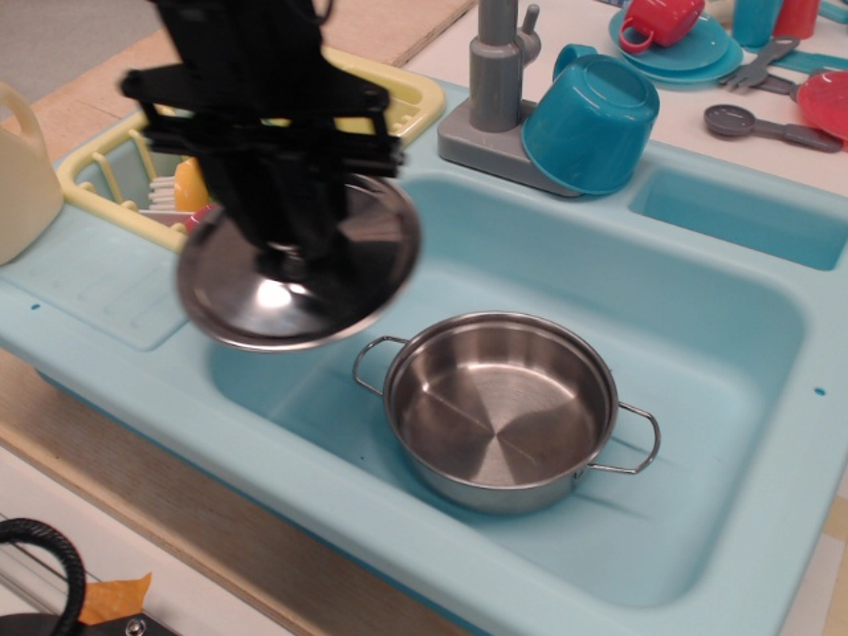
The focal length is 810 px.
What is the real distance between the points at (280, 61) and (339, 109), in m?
0.027
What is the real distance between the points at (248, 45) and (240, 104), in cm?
2.3
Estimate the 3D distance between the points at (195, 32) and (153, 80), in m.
0.048
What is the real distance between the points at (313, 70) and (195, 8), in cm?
4.6
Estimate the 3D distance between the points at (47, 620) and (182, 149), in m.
0.169
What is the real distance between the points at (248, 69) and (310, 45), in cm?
3.6
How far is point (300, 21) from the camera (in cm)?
26.9
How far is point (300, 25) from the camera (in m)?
0.270
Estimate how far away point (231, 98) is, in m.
0.262
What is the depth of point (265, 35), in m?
0.252
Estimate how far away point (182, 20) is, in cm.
24.4
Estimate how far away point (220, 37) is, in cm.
24.4
